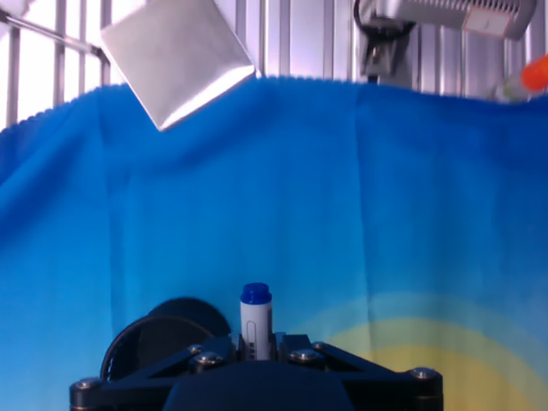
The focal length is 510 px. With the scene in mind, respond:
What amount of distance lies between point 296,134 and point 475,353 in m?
0.248

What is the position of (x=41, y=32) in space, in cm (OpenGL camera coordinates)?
(-20.2, 15.1, -44.7)

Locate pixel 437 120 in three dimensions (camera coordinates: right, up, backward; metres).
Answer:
(0.146, 0.076, -0.462)

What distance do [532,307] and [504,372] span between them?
6.2 cm

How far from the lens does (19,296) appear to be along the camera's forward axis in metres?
0.440

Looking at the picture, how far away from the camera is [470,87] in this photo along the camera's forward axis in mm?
468

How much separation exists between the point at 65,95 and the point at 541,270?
0.447 metres

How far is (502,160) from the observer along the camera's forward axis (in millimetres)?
465

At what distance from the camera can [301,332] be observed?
0.451 m

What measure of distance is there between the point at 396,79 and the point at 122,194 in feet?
0.864

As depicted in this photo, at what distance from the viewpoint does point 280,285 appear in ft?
1.482

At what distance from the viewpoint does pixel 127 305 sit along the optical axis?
444mm

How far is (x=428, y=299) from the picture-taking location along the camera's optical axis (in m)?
0.458

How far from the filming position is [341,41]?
46.4cm

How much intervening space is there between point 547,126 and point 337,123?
188 millimetres

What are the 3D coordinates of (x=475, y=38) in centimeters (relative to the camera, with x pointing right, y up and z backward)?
(18.2, 15.1, -46.9)

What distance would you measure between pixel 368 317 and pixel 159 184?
0.217 meters

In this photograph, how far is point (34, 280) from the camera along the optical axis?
0.441 meters
